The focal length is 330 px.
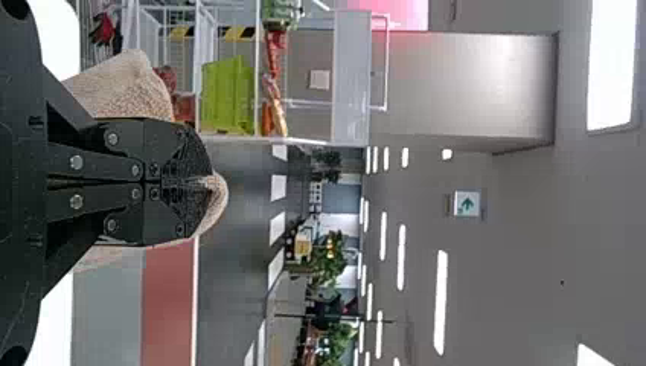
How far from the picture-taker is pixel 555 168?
2.112 metres

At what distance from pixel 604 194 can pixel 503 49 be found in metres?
1.061

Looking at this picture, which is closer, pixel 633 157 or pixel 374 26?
pixel 633 157

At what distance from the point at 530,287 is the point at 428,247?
250.2 centimetres

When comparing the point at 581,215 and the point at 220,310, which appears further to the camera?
the point at 220,310

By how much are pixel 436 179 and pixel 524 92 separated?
8.361 feet

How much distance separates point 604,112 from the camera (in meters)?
1.729

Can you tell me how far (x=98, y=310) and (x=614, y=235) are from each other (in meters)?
2.786

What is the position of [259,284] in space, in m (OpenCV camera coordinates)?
(-1.147, 1.859, 5.959)

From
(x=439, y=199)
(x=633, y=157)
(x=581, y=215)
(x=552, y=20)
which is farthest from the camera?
(x=439, y=199)

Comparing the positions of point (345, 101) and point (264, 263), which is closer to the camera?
point (345, 101)

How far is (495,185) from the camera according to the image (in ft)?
9.463

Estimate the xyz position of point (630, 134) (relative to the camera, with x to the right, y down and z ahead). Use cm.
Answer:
(149.4, -22.7, 159.2)

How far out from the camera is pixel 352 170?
1188.5cm

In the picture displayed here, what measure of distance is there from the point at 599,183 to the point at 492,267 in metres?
1.367

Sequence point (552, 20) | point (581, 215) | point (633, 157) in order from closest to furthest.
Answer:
point (633, 157)
point (581, 215)
point (552, 20)

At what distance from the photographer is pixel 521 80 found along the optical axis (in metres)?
2.127

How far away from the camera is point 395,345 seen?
6.752m

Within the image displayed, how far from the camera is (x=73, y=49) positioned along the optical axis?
1.948 ft

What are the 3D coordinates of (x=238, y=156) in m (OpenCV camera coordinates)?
(-1.156, -0.345, 4.504)

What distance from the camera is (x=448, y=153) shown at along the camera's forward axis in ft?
13.367

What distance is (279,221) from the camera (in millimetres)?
7880

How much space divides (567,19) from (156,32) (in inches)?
103.62
